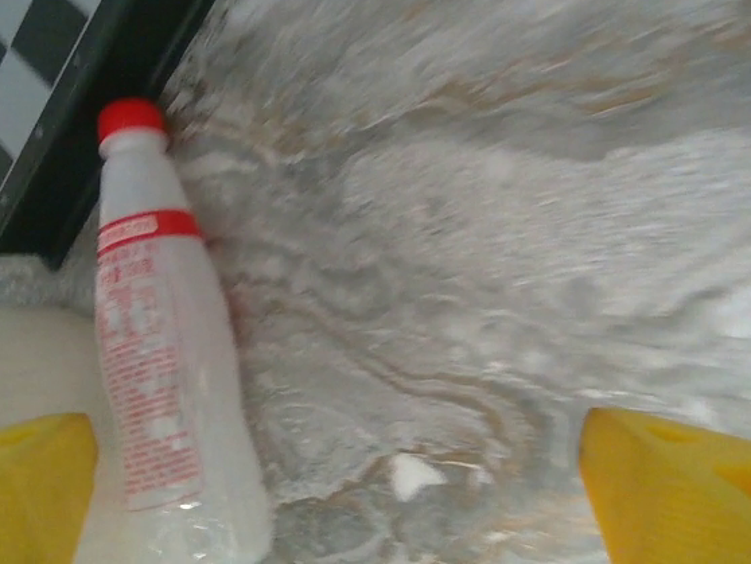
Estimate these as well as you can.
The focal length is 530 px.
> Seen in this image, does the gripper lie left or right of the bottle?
right
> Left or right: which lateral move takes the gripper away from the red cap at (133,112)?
right
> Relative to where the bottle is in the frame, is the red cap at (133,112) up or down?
up
